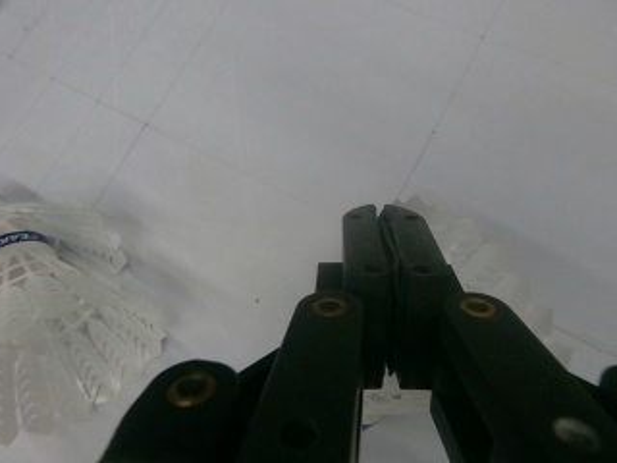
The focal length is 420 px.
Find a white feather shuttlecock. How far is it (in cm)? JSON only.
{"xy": [64, 340], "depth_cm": 17.2}
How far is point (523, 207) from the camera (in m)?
0.166
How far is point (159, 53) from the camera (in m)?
0.202
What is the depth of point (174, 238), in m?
0.179
